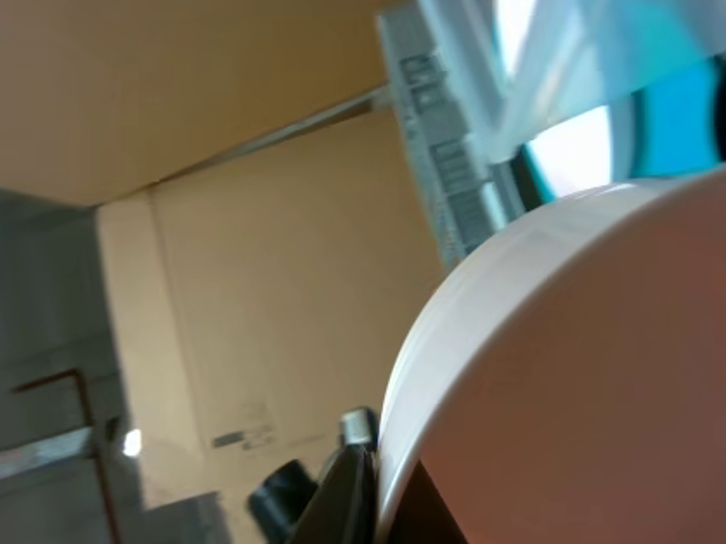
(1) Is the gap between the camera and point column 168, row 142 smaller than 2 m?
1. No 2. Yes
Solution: 2. Yes
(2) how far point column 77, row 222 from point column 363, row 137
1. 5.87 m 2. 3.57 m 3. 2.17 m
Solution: 3. 2.17 m
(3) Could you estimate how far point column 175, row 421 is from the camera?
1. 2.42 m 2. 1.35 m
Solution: 2. 1.35 m
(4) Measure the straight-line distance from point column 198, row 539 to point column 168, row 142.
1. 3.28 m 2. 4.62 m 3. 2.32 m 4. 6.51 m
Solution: 3. 2.32 m
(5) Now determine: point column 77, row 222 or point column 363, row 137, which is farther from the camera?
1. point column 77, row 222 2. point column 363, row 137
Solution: 1. point column 77, row 222
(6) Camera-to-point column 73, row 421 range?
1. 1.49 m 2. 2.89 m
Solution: 2. 2.89 m
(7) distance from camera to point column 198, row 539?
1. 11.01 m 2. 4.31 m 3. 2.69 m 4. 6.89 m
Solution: 3. 2.69 m
